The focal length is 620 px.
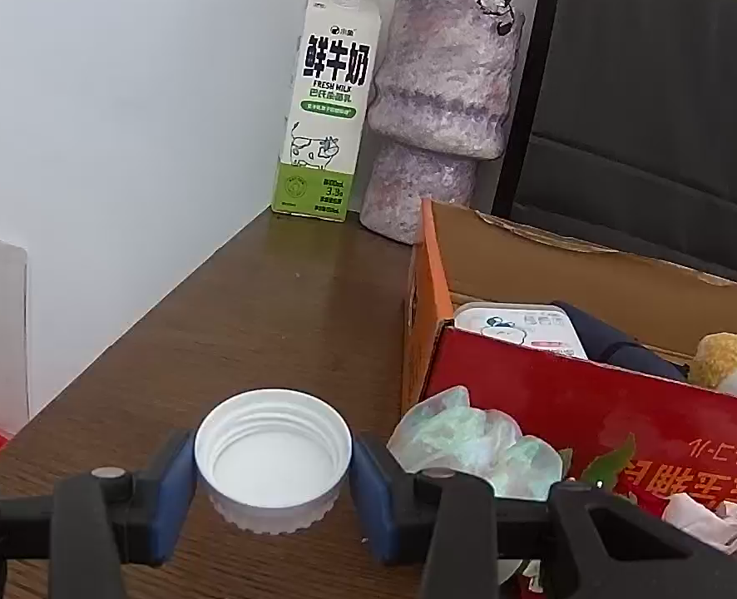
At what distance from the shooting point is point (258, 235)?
51.6 cm

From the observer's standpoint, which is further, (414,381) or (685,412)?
(414,381)

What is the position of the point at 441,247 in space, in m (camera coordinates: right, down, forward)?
(0.052, -0.037, 0.439)

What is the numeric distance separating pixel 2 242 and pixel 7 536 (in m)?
0.812

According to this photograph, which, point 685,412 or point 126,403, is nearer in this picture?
point 685,412

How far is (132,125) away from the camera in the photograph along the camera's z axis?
68.1 cm

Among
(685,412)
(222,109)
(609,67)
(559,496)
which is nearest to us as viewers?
(559,496)

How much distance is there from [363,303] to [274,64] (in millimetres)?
355

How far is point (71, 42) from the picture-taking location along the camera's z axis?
2.136 feet

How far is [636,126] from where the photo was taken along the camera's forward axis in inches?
20.57

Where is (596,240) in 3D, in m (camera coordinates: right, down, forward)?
(0.214, -0.054, 0.554)

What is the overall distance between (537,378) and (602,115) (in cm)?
38.9

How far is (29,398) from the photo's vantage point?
839 mm

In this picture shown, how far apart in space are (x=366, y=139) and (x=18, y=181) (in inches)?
18.77

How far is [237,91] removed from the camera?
25.88 inches

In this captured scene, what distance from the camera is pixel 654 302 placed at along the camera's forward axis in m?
0.442

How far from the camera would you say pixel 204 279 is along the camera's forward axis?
1.314 feet

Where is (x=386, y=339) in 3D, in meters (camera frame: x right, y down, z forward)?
(0.011, 0.024, 0.376)

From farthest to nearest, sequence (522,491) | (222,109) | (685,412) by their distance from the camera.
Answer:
(222,109) → (685,412) → (522,491)

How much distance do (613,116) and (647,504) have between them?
393 mm

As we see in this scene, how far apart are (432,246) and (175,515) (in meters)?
0.228

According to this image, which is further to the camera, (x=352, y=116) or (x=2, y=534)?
(x=352, y=116)

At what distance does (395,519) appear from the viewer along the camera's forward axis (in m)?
0.102
